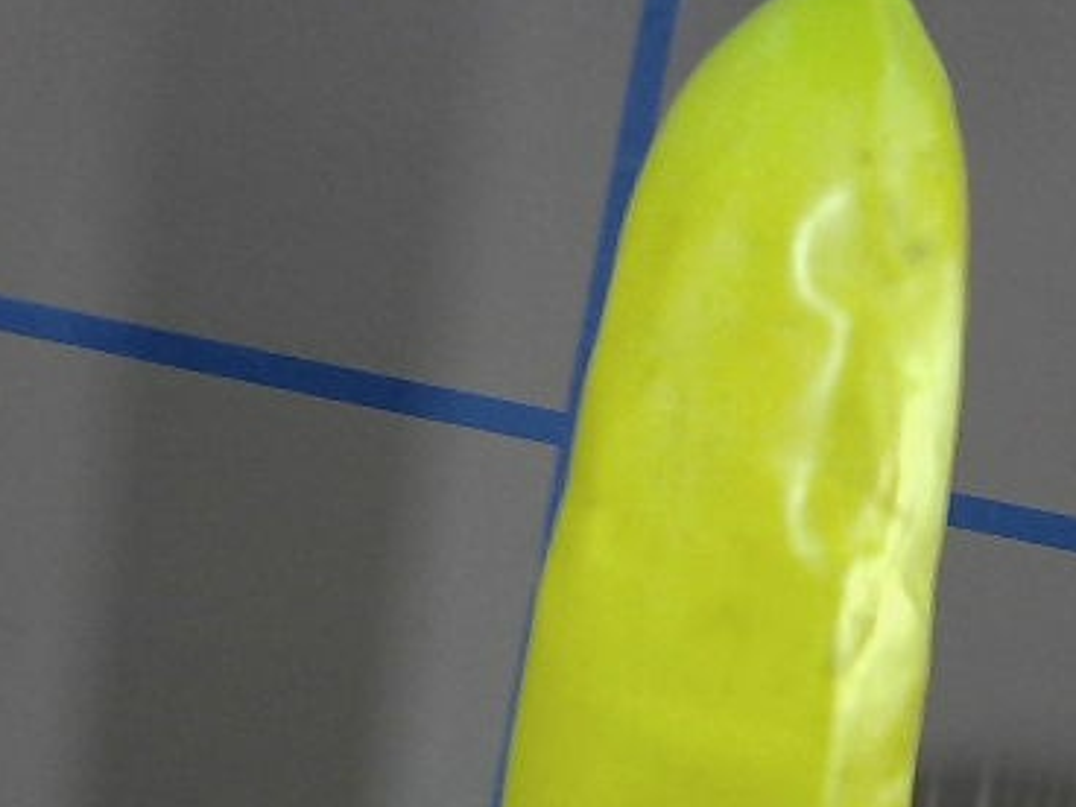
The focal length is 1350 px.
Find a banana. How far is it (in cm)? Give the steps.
Position in the image: (706, 802)
Edges: (547, 562), (931, 600)
Size in the image = √((931 − 547)² + (600 − 562)²) = 386 px
Actual size ≈ 3.8 cm
Depth = focal length × actual size / size in the image = 1350 × 3.8 / 386 = 13.3 cm
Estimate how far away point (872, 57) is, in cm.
13.6
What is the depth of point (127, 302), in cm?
39.9
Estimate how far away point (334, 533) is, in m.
0.405
